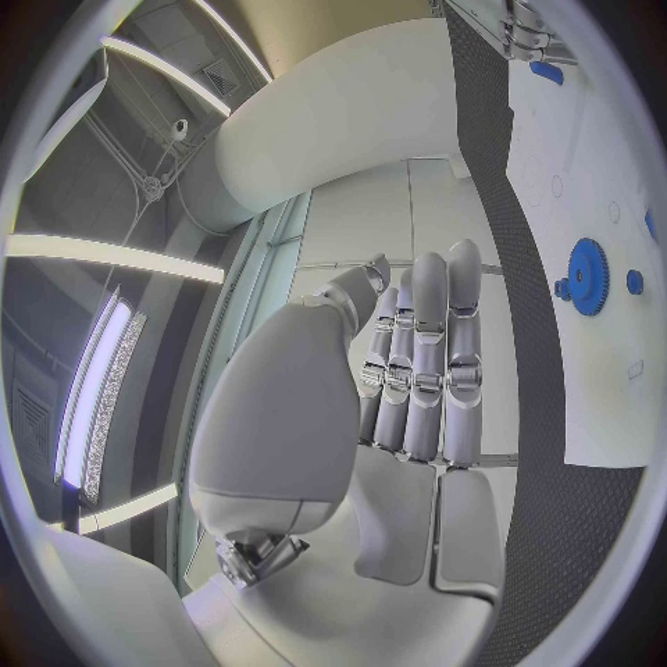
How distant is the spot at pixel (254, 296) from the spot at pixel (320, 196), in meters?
Approximately 1.121 meters

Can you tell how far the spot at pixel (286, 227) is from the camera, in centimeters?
Approximately 216.7 centimeters

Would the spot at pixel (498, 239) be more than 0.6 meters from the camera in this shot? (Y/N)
N

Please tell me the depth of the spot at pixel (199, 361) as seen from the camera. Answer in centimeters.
Approximately 152.4 centimeters

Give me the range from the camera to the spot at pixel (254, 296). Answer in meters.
Approximately 2.010 meters

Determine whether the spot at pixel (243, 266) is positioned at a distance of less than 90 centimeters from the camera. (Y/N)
N

